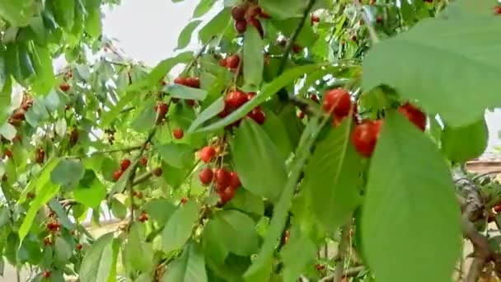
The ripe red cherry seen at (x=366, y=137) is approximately 2.0 centimetres in width.
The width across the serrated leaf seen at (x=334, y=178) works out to 3.3 centimetres.
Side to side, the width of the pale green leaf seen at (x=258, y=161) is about 3.1 centimetres.
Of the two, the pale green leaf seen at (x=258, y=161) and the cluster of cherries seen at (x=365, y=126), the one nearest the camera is the cluster of cherries.
